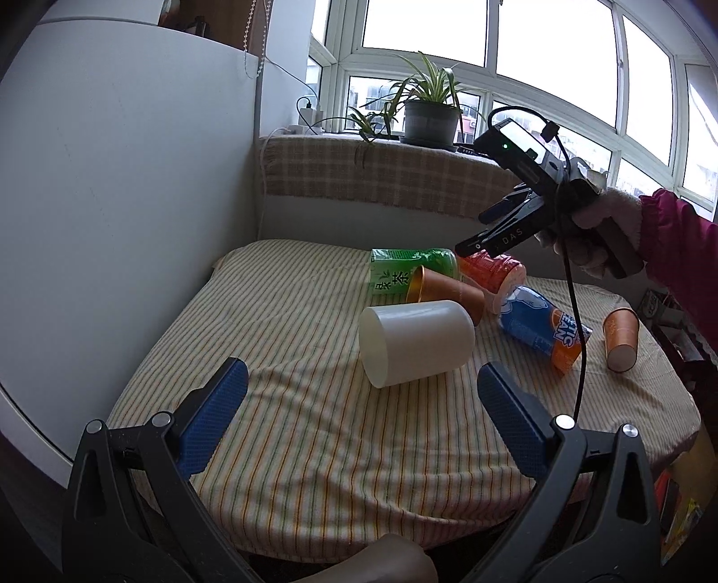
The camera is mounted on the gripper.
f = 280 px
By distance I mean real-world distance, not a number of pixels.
(1) Pixel (308, 254) from pixel (262, 382), distance? Tell me briefly.
Solution: They're about 0.272 m apart.
(2) Range to pixel (262, 382)? Tell me briefly.
Solution: Estimated at 0.231 m.
(3) For this image, determine the depth of pixel (193, 316). Tell me briefly.
Solution: Somewhere near 0.299 m.
